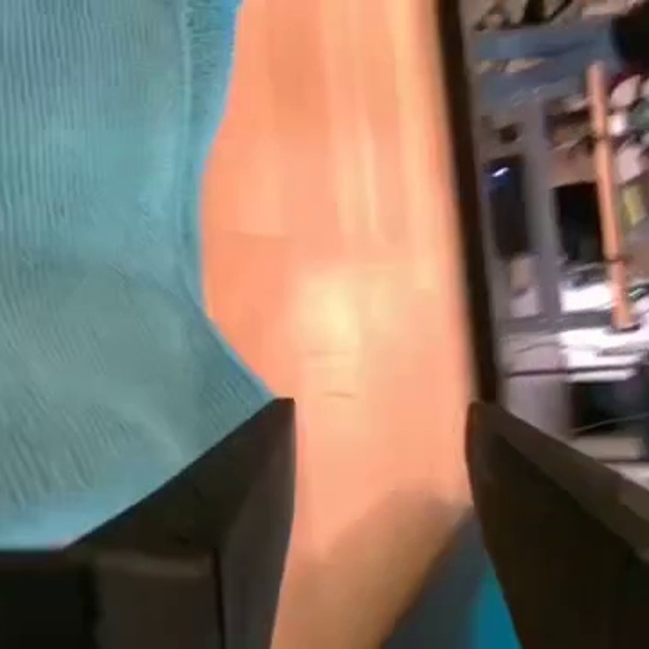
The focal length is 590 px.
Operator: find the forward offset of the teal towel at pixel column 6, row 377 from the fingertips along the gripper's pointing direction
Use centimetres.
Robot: 1.6
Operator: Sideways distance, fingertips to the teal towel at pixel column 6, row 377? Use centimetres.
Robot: 8.1 left
